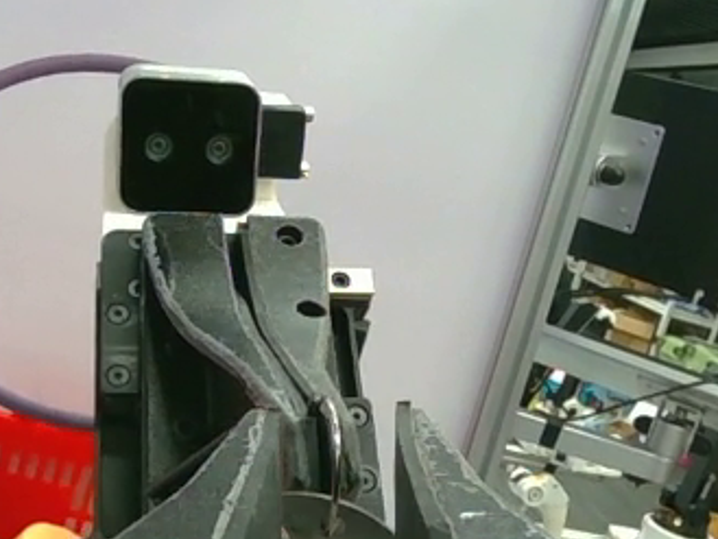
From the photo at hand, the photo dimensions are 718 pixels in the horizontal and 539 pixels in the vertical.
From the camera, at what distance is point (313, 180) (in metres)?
0.846

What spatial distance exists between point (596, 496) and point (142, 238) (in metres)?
1.385

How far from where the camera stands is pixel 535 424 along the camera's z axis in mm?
1009

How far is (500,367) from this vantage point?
885 mm

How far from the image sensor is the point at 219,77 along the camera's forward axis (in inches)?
11.18

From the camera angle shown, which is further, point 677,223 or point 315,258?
point 677,223

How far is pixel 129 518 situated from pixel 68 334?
2.082 feet

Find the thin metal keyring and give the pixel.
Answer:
(334, 446)

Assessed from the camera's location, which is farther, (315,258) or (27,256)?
(27,256)

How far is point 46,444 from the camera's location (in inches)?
32.04

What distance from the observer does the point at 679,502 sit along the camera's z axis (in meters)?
1.470

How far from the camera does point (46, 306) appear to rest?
0.827 m

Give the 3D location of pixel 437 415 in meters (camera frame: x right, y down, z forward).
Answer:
(0.075, 0.140, 0.899)

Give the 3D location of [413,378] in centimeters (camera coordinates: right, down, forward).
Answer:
(5.1, 10.4, 88.9)

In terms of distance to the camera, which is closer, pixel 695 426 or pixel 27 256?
pixel 27 256

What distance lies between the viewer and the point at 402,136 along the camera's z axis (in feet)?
2.792

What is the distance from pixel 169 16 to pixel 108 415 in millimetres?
625

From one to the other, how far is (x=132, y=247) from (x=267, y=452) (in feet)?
0.491
